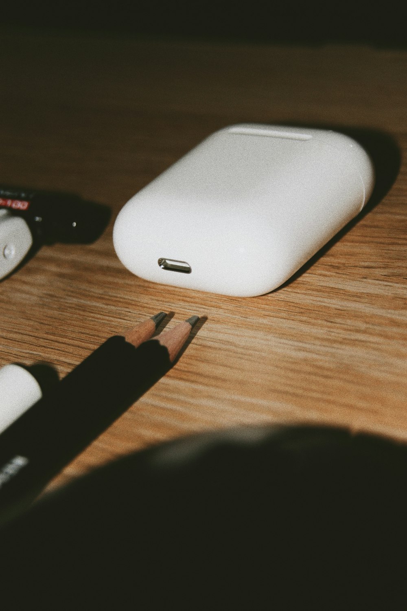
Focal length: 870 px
Input: How much does the white charging case at pixel (244, 208) measure along its longest side?
Output: 0.057 m.
